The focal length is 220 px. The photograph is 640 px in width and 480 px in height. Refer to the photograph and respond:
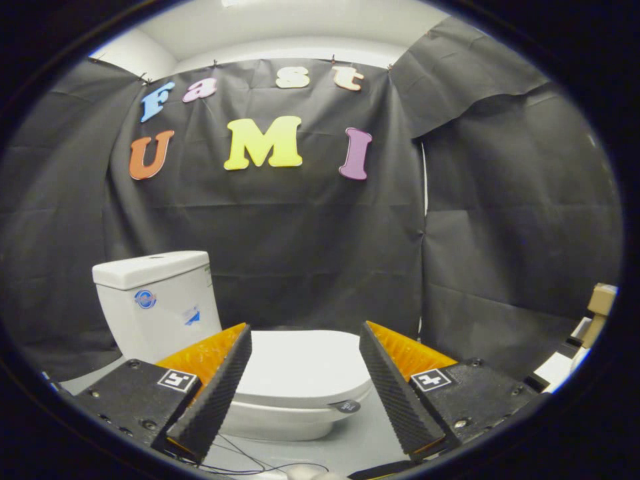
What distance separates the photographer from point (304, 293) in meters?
1.14

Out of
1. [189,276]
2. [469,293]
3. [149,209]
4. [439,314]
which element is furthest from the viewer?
[149,209]

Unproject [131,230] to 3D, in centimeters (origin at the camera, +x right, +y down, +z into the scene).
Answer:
(-116.8, -7.6, 93.9)

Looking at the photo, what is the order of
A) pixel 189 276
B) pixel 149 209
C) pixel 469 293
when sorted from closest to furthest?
pixel 189 276
pixel 469 293
pixel 149 209

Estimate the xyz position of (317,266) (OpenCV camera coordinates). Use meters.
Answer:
(-0.012, 0.159, 1.128)

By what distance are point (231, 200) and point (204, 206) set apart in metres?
0.16

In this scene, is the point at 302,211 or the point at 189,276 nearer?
the point at 189,276

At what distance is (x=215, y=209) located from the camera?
1.02m

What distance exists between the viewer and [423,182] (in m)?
0.96

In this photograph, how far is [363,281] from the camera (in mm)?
1157

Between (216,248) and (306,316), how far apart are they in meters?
0.67

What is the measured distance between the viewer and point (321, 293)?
115.3cm

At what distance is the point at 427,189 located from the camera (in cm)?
96.1

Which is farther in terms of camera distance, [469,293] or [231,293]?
[231,293]

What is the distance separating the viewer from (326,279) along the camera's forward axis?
44.99 inches

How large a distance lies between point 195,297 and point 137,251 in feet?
2.96

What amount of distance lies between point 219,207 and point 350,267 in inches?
30.93

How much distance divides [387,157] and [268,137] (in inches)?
25.00

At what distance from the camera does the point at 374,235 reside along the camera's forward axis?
3.642 ft

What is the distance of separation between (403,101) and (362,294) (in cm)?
133.0

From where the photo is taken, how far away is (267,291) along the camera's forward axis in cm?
112.0

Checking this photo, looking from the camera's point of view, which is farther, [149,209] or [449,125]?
[149,209]

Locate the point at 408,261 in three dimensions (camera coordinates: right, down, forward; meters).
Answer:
(0.466, 0.124, 1.059)
